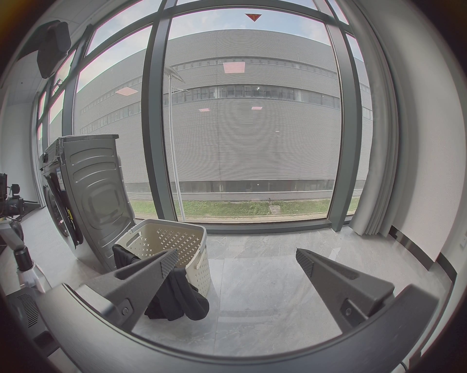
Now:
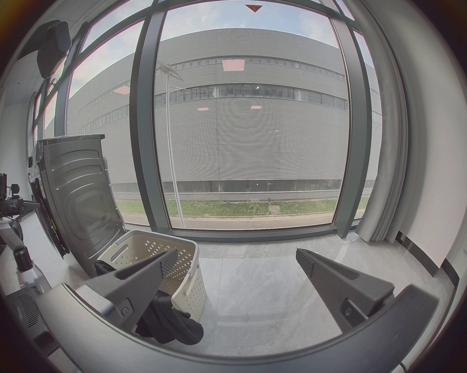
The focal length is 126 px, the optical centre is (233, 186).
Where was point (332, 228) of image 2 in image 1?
[327, 223]
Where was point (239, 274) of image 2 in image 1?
[240, 261]
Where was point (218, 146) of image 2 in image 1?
[222, 147]
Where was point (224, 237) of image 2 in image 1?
[226, 229]
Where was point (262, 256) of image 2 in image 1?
[261, 246]
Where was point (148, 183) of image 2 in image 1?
[158, 179]
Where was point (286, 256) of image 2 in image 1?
[283, 246]
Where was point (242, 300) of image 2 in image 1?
[243, 283]
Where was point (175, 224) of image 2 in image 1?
[180, 218]
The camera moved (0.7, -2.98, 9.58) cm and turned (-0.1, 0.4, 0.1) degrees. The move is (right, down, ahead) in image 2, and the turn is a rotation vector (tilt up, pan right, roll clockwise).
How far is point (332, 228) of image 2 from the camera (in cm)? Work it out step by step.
Match in image 1: (327, 223)
Lens distortion: too large to triangulate
Estimated depth ≈ 87.6 cm
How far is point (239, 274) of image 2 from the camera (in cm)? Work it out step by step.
Match in image 1: (240, 261)
Lens distortion: too large to triangulate
Estimated depth ≈ 63.7 cm
